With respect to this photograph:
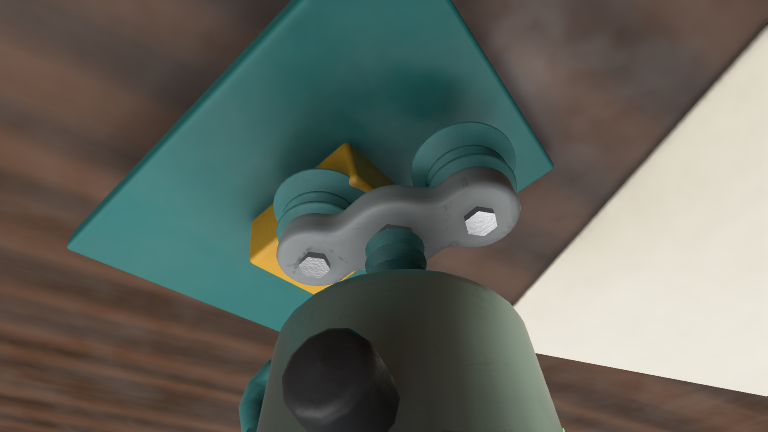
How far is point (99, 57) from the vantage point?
0.15 metres

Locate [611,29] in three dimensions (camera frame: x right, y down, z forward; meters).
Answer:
(0.082, -0.067, 0.145)

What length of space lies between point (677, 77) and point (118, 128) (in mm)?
227

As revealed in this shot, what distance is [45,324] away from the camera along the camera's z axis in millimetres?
265

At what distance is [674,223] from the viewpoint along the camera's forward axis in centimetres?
20.4

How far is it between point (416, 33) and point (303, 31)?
0.111ft

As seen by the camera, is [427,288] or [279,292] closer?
[427,288]

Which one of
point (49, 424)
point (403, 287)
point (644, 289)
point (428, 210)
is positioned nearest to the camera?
point (403, 287)

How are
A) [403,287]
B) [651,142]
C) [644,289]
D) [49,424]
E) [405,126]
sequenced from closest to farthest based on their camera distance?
[403,287] → [405,126] → [651,142] → [644,289] → [49,424]

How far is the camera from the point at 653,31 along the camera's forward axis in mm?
146

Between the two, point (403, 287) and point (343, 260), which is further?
point (343, 260)

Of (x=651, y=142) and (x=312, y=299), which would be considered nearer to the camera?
(x=312, y=299)

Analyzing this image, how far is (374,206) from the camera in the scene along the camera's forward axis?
0.348 ft

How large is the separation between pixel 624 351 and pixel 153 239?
302 mm

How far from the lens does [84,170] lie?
18.4 centimetres

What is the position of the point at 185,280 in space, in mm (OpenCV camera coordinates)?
(-85, 28, 172)

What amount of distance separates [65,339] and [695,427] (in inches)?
21.12

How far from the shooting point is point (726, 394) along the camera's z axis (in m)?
0.34

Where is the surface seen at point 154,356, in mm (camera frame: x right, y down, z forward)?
(-166, 102, 292)

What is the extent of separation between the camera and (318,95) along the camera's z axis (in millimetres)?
129

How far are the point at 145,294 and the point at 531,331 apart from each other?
24.5 centimetres

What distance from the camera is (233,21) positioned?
0.468 feet

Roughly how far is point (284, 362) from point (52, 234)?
8.45 inches
